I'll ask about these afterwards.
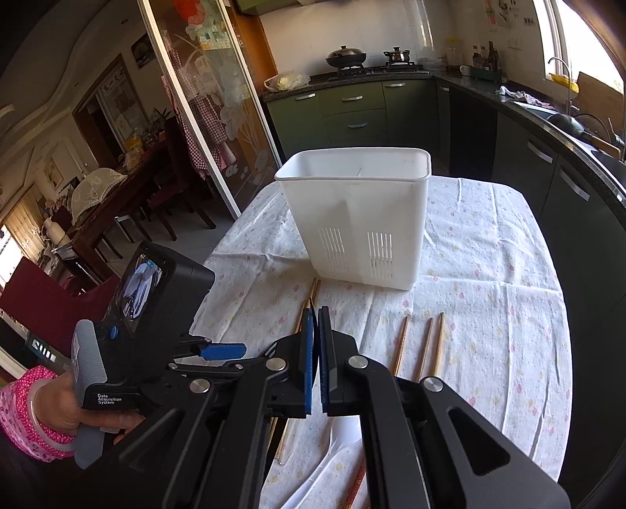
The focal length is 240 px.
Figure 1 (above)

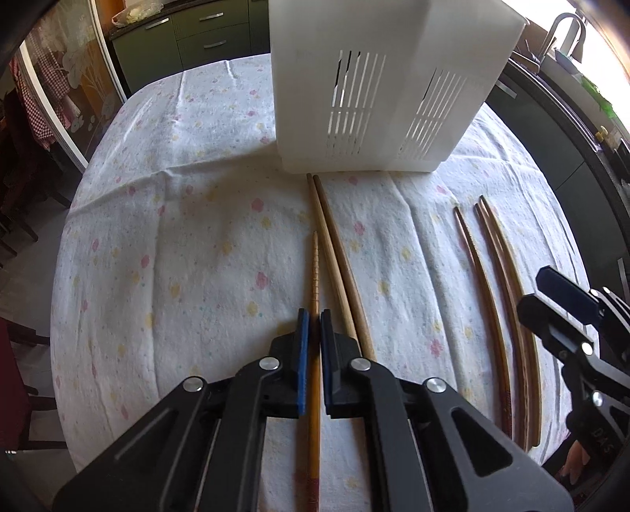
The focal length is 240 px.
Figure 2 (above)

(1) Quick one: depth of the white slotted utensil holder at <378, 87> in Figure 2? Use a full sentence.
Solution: The distance from the camera to the white slotted utensil holder at <378, 87> in Figure 2 is 10.3 cm.
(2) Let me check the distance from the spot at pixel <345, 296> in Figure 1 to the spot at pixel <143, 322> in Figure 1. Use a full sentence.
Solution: The distance of the spot at pixel <345, 296> in Figure 1 from the spot at pixel <143, 322> in Figure 1 is about 23.6 cm.
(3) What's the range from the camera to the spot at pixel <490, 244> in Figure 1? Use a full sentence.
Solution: The spot at pixel <490, 244> in Figure 1 is at a depth of 28.6 cm.
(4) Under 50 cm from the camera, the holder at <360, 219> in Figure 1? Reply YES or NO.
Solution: YES.
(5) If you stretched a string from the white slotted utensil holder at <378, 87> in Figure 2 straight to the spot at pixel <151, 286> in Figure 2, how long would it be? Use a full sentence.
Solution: The segment joining the white slotted utensil holder at <378, 87> in Figure 2 and the spot at pixel <151, 286> in Figure 2 has a length of 17.8 cm.
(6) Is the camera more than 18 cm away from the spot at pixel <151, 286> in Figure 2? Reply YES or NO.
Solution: NO.
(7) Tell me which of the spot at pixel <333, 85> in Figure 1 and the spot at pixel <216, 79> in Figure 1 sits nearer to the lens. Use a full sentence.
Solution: From the camera's viewpoint, the closer of the spot at pixel <333, 85> in Figure 1 and the spot at pixel <216, 79> in Figure 1 is the spot at pixel <216, 79> in Figure 1.
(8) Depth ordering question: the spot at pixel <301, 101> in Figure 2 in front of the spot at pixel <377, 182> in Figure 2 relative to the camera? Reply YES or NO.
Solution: YES.
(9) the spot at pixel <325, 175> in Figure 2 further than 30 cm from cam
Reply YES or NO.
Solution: NO.
